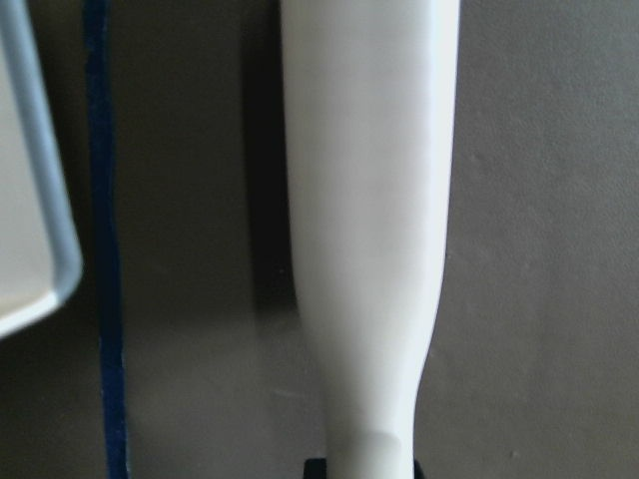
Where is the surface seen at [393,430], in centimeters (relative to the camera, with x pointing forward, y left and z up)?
(11.4, -1.8, -4.8)

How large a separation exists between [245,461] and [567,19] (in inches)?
8.39

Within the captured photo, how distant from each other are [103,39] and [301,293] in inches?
4.72

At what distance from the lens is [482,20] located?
0.521ft

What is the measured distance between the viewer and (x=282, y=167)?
0.173 metres

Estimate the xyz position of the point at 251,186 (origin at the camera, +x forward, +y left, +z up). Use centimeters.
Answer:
(17.5, 2.6, 2.0)

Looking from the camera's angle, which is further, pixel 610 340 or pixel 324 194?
pixel 610 340

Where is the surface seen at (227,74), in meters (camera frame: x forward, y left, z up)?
(0.167, 0.034, 0.059)

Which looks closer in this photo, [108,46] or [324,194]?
[324,194]

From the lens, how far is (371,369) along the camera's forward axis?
0.378 ft

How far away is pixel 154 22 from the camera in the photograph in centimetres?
16.4

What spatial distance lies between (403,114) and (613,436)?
0.169m

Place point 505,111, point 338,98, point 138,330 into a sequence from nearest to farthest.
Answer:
point 338,98 < point 505,111 < point 138,330

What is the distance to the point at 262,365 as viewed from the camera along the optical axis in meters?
0.191

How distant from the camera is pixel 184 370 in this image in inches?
7.59

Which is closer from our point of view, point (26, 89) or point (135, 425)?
point (26, 89)

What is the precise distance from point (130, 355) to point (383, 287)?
0.127 meters

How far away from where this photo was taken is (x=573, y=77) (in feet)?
0.530

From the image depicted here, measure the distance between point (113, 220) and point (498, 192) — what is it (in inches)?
5.81

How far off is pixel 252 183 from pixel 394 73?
0.078 m

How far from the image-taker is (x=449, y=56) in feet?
0.405

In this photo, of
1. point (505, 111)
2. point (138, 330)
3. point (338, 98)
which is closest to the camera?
point (338, 98)

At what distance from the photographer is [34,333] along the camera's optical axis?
0.630ft
